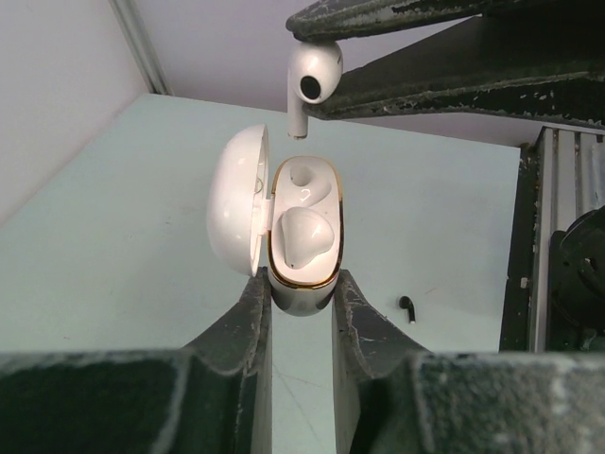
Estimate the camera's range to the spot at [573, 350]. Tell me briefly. The spot at [573, 350] sits 38.9 cm from the camera.
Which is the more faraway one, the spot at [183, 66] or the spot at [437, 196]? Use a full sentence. Measured from the camera, the farther of the spot at [183, 66] and the spot at [437, 196] is the spot at [183, 66].
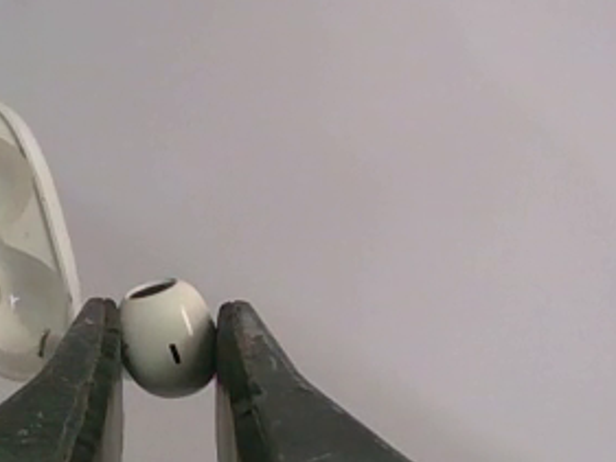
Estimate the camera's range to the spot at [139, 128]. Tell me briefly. The spot at [139, 128] sits 74.7 cm from the camera.
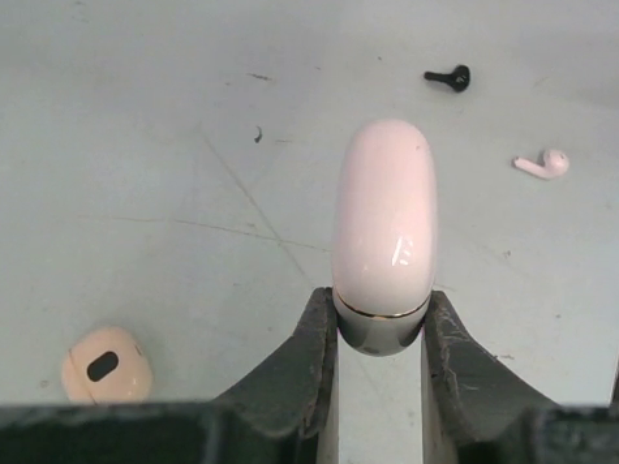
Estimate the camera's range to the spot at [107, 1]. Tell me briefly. The spot at [107, 1] sits 47.5 cm from the camera.
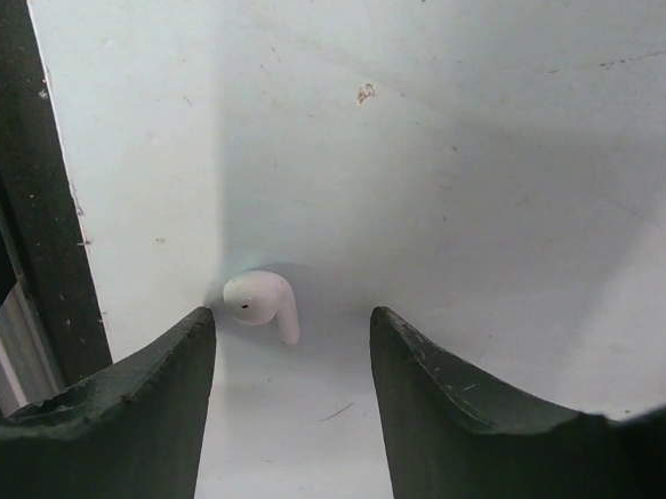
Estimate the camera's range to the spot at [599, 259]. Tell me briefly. The spot at [599, 259] sits 14.7 cm from the camera.
